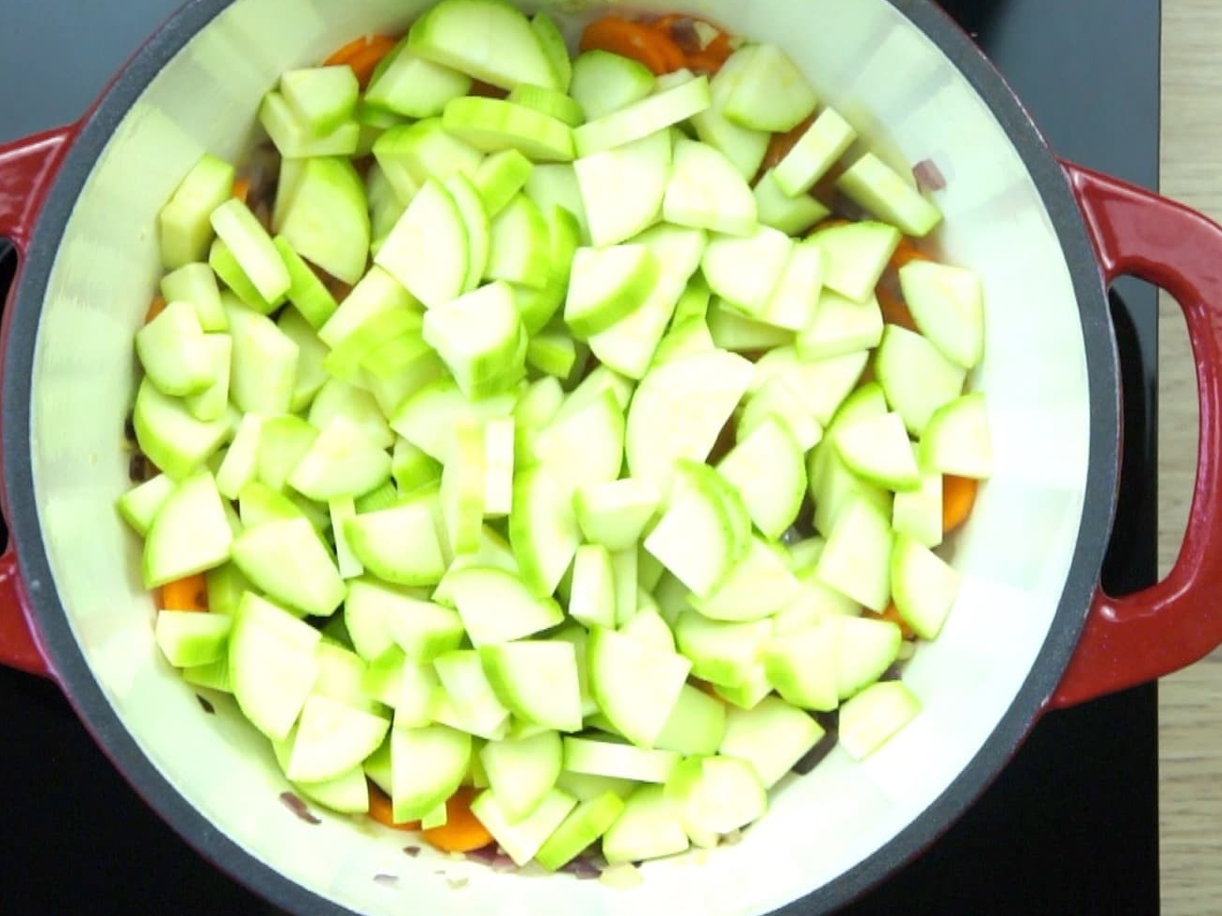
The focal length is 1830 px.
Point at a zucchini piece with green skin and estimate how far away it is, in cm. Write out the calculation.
Location: (483, 41)
Edge pixels: (420, 18), (555, 72)
Span in the image = √((555 - 420)² + (72 - 18)²) = 145 px
True span ≈ 3.5 cm
Distance from the camera = focal length · true span / span in the image = 1830 · 3.5 / 145 = 44.2 cm
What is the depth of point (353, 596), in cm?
44.1
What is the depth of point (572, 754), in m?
0.44
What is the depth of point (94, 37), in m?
0.47
